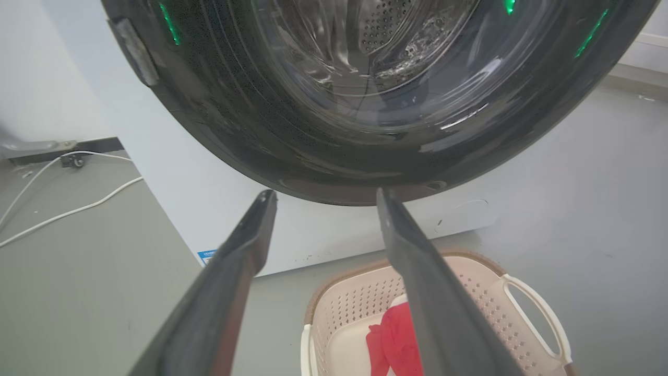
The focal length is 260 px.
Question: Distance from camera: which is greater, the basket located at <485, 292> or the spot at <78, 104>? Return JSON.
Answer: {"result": "spot at <78, 104>"}

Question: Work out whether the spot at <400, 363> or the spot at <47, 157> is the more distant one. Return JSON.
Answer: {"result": "spot at <47, 157>"}

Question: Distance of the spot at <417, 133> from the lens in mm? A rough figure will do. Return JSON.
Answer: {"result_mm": 337}

